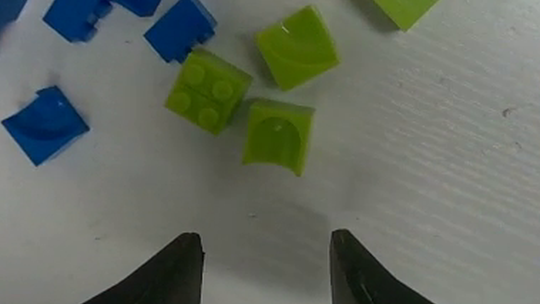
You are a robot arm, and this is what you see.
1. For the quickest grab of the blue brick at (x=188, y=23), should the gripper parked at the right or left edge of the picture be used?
left
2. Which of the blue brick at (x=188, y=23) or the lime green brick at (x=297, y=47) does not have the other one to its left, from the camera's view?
the blue brick
